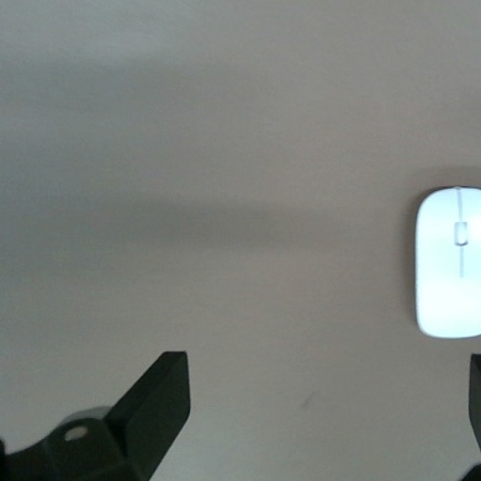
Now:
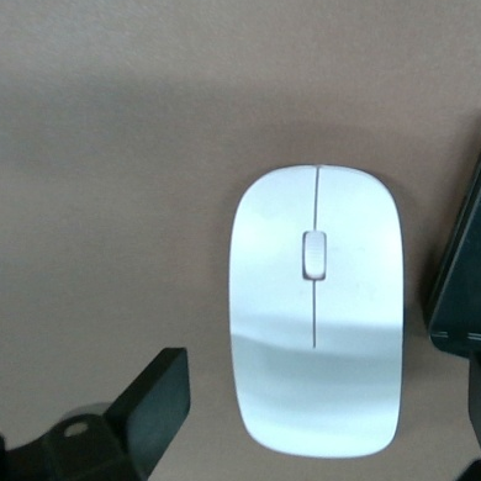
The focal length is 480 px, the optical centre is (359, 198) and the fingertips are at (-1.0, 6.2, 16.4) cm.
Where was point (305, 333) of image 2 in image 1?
[456, 270]
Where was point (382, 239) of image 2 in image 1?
out of view
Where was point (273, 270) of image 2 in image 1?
[440, 241]
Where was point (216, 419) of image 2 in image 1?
[395, 322]
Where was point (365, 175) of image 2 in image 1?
out of view
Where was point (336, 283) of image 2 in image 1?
[471, 247]
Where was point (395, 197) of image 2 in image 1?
out of view
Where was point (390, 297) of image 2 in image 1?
out of view
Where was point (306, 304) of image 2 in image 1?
[457, 256]
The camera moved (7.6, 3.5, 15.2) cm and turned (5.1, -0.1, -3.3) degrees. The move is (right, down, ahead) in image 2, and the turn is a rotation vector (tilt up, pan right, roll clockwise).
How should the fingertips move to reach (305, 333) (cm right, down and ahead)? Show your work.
Match in image 1: (456, 270)
Lens distortion: small
With the camera's turn undone = (456, 270) rotated by (-5.1, 0.1, 3.3) degrees = (453, 320)
Shift in x = 453 − 305 = 148 px
Pixels from centre = 453 − 359 = 94 px
Depth = (focal length × move right − pixels from centre × move ahead) / shift = (480 × 7.6 − 94 × 15.2) / 148 = (3648 − 1428.8) / 148 = 2219.2 / 148 = 15.0 cm
Right of the camera = (x − centre x) × depth / focal length = (305 − 359) × 15.0 / 480 = -1.7 cm
Down from the camera = (y − centre y) × depth / focal length = (333 − 198) × 15.0 / 480 = 4.2 cm
From the fingertips = (right, down, depth) − fingertips = (-1.7, 4.2, 15.0) − (-1.0, 6.2, 16.4) = (-0.7, -2.0, -1.4) cm
Between the fingers? no
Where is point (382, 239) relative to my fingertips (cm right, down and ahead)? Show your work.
Match in image 1: out of view, so can't triangulate
Estimated depth ≈ 14.6 cm
Right of the camera = (x − centre x) × depth / focal length = (382 − 359) × 14.6 / 480 = 0.7 cm
Down from the camera = (y − centre y) × depth / focal length = (239 − 198) × 14.6 / 480 = 1.2 cm
From the fingertips = (right, down, depth) − fingertips = (0.7, 1.2, 14.6) − (-1.0, 6.2, 16.4) = (1.7, -5.0, -1.8) cm
Between the fingers? no
